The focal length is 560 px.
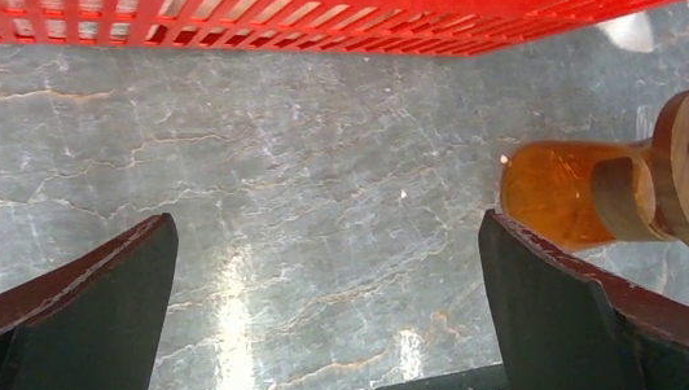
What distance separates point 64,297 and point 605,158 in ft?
1.151

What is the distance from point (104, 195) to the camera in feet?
0.979

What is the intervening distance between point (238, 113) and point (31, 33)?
118 mm

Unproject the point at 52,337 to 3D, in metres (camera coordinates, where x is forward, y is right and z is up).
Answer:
(0.084, -0.044, -0.021)

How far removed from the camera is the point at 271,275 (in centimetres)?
33.9

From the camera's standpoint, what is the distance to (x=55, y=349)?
8.4cm

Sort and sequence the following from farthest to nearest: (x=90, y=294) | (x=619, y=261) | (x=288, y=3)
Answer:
(x=619, y=261) > (x=288, y=3) > (x=90, y=294)

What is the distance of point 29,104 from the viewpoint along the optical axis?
28.4cm

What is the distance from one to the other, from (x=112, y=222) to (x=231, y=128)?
86 millimetres

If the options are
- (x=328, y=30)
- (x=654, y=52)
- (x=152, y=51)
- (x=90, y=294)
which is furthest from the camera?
(x=654, y=52)

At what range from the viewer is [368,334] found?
0.367m

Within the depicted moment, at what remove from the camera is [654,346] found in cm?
7.1

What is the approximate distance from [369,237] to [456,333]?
0.096 metres

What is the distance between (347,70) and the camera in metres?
0.375

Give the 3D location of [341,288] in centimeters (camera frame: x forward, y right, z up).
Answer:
(36.0, -0.2, -5.9)

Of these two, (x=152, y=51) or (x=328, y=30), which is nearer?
(x=328, y=30)

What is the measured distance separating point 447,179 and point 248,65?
164mm

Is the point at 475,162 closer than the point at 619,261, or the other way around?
the point at 475,162

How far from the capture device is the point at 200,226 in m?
0.321

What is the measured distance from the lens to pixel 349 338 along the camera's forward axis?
1.181 ft

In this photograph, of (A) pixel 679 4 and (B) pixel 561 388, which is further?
(A) pixel 679 4

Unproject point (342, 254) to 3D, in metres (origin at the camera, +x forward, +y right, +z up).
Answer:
(0.363, -0.002, -0.038)

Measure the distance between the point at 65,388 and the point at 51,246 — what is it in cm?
22.4
